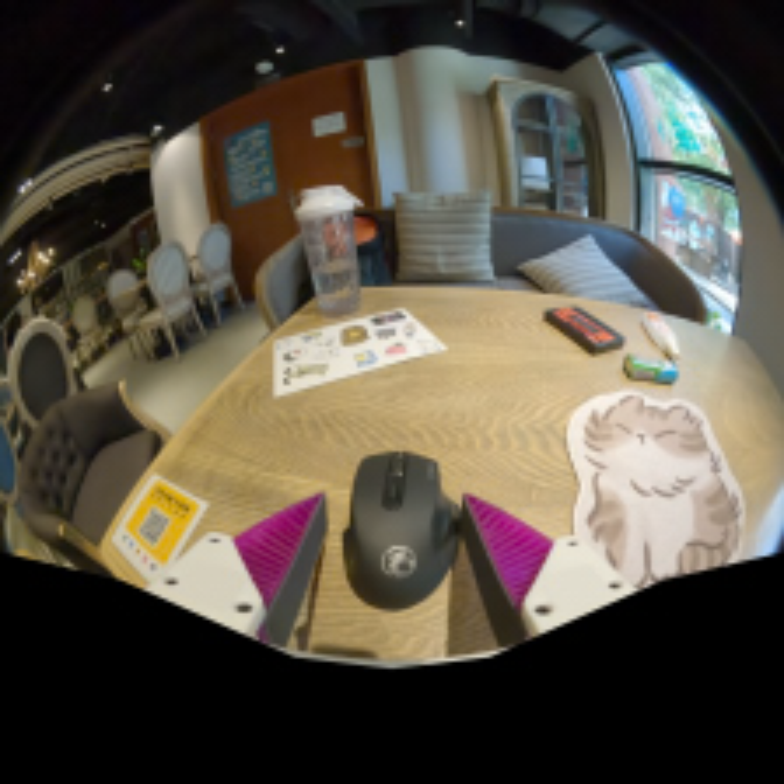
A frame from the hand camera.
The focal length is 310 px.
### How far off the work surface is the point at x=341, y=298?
approximately 1.4 inches

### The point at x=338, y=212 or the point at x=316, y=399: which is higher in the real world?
the point at x=338, y=212

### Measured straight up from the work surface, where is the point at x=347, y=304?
approximately 0.9 inches

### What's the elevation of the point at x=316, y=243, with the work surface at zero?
approximately 5.4 inches

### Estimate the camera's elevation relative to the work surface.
approximately 7.8 inches

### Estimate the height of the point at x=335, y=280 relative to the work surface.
approximately 2.7 inches

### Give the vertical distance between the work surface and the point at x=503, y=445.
approximately 0.0 inches

